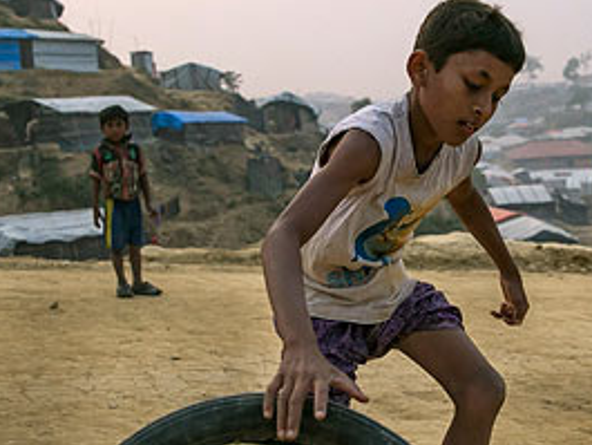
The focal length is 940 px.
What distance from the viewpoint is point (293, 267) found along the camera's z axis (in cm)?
202

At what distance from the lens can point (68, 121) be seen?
130ft

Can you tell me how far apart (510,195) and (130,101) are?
59.9 feet

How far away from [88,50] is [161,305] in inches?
1657

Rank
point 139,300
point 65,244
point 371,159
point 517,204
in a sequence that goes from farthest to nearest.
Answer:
point 517,204, point 65,244, point 139,300, point 371,159

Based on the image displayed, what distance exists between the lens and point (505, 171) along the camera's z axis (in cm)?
6207

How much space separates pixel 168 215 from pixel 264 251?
3591 cm

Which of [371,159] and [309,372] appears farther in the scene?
[371,159]

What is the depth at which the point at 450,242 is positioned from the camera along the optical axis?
12.9 meters

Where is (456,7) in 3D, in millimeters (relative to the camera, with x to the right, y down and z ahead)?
(413, -550, 2369)

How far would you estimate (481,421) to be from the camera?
253 centimetres

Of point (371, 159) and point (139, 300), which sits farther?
point (139, 300)

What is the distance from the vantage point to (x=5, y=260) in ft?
39.5

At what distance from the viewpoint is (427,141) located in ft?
8.23

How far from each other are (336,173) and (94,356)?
4148mm

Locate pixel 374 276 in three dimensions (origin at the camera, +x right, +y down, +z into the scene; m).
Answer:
(0.22, 0.15, 2.63)

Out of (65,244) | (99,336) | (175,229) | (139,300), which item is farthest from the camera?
(175,229)

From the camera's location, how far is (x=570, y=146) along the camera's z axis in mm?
64565

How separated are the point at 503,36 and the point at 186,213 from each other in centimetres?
3630

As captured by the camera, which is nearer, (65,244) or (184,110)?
(65,244)

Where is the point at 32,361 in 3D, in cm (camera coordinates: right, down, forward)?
(-155, 83, 588)

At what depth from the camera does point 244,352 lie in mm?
6248

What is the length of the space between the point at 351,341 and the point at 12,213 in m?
34.1
